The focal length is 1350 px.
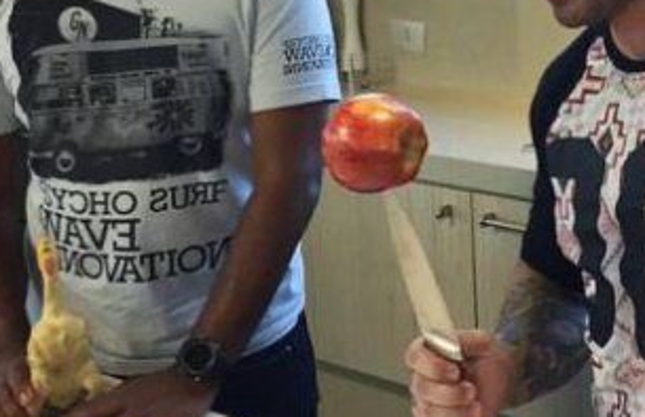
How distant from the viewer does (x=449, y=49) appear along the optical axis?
3045mm

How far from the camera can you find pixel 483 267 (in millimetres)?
2414

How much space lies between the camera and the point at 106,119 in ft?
5.16

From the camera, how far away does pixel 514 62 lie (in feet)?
9.57

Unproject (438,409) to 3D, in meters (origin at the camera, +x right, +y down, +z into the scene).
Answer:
(0.10, 0.17, 1.15)

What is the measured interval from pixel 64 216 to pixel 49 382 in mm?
266

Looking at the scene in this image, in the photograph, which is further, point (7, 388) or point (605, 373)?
point (7, 388)

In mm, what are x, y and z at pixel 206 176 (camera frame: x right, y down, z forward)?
(-136, -37, 1587)

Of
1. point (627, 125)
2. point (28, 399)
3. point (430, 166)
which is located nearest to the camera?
point (627, 125)

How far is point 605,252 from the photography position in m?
1.20

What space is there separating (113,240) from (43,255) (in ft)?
0.64

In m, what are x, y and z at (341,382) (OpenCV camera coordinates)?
(0.04, 0.37, 2.86)

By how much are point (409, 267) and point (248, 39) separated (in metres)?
0.59

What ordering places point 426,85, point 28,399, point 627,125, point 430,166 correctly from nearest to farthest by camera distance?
point 627,125
point 28,399
point 430,166
point 426,85

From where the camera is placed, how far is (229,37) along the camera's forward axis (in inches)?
61.5

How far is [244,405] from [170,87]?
39cm

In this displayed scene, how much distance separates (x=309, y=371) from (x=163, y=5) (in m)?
0.50

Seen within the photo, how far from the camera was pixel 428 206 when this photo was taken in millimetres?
2478

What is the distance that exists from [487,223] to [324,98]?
0.88m

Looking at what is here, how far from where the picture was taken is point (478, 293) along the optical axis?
244 centimetres

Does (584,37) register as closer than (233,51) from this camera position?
Yes

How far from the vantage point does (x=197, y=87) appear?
1.57 meters

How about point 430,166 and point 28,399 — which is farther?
point 430,166
